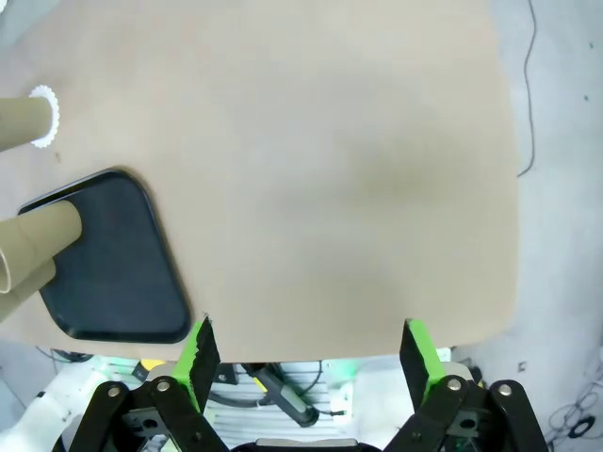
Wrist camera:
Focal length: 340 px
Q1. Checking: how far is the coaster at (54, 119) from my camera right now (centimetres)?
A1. About 38.1cm.

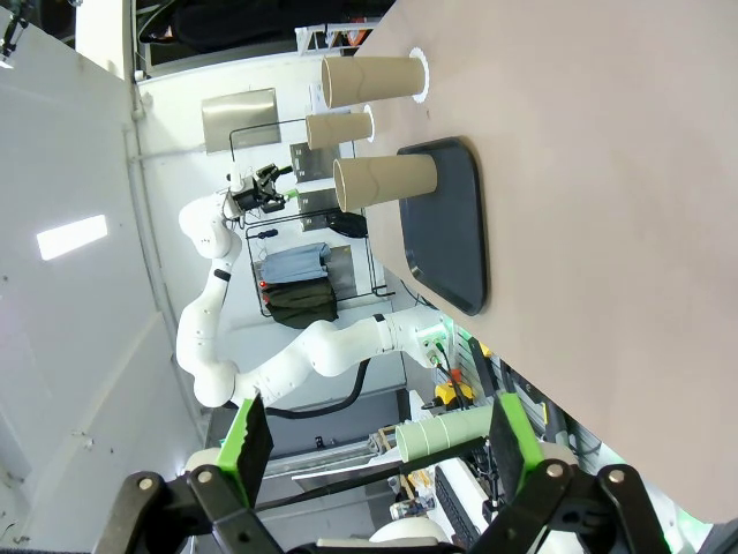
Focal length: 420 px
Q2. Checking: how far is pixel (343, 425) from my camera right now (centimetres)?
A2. About 511.1cm.

